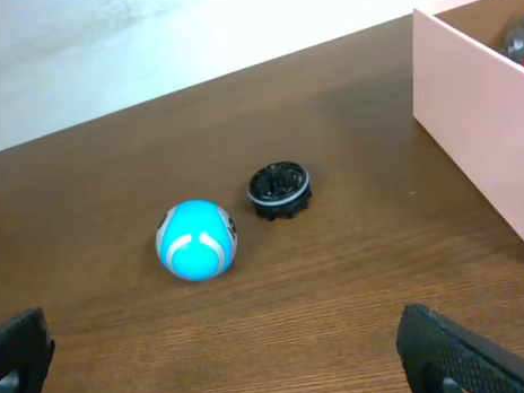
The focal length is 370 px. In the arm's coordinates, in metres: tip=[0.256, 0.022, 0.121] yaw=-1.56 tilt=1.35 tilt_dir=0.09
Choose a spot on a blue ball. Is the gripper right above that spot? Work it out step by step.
Blue ball: pixel (198, 230)
Where the gripper would land: below the picture
Error right in the picture ≈ -0.049 m
Error up in the picture ≈ 0.127 m
Picture right, in the arm's axes = (cos(yaw), sin(yaw)) = (cos(-1.56), sin(-1.56)) = (0.011, -1.000)
Picture up, in the arm's axes = (-sin(yaw), cos(yaw)) = (1.000, 0.011)
Move = error right * picture right + error up * picture up = -0.049 * (0.011, -1.000) + 0.127 * (1.000, 0.011) = (0.126, 0.050) m
Goal = tip + move = (0.256, 0.022) + (0.126, 0.050) = (0.382, 0.072) m
Length of the move = sqrt(0.126^2 + 0.050^2) = 0.136 m
Lined up (within 0.02 m)? 0.136 >= 0.02, so no
